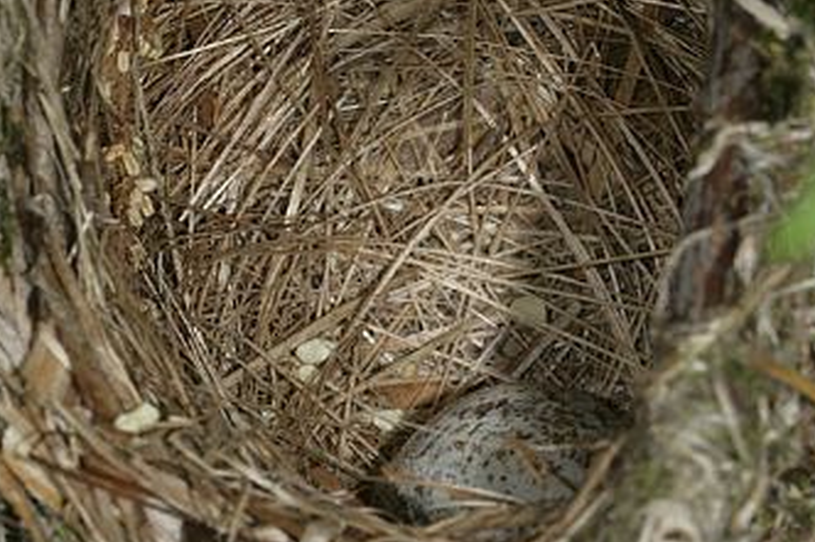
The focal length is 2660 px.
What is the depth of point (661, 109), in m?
0.25
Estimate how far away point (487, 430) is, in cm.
24.1
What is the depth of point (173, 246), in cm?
24.9
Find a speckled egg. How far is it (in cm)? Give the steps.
Pixel: (499, 450)
Edges: (391, 481), (617, 418)
Size in pixels = sqrt((617 - 391)^2 + (481 - 418)^2) = 235 px
Physical size ≈ 2.1 cm
Distance from the camera = focal length * physical size / size in pixels = 2660 * 2.1 / 235 = 23.8 cm
